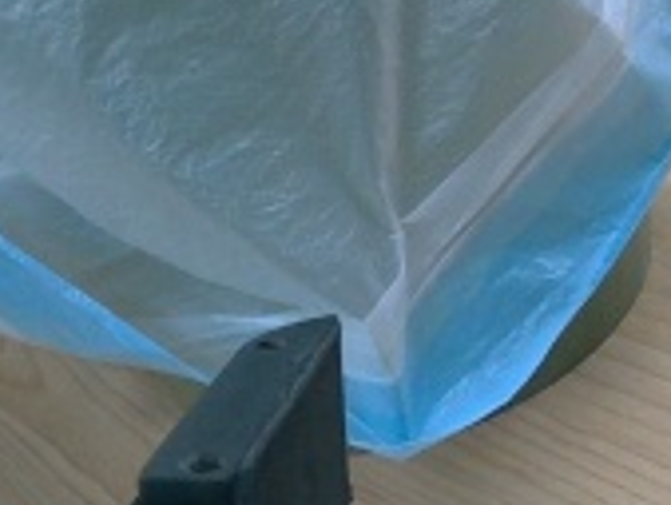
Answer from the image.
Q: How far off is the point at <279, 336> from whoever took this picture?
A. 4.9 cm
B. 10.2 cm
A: B. 10.2 cm
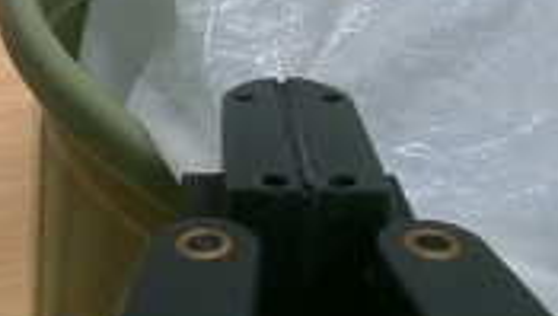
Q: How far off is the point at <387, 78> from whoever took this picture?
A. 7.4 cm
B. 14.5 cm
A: B. 14.5 cm
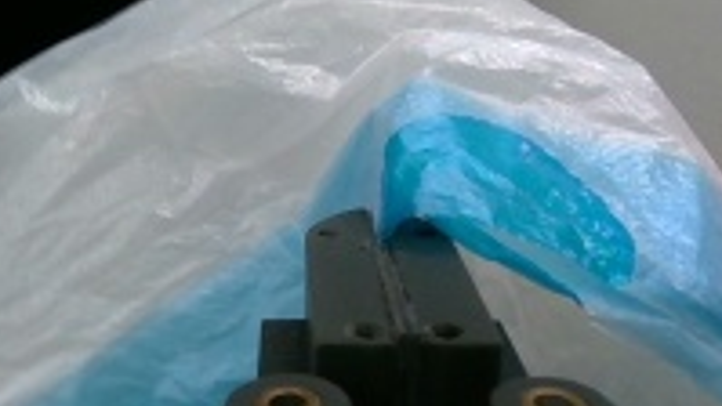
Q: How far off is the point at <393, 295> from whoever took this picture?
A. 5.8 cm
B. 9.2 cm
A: B. 9.2 cm
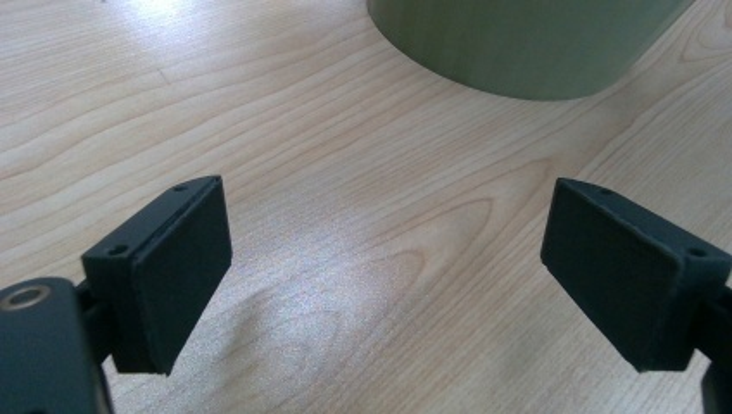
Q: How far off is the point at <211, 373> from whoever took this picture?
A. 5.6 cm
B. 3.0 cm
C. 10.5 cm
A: C. 10.5 cm
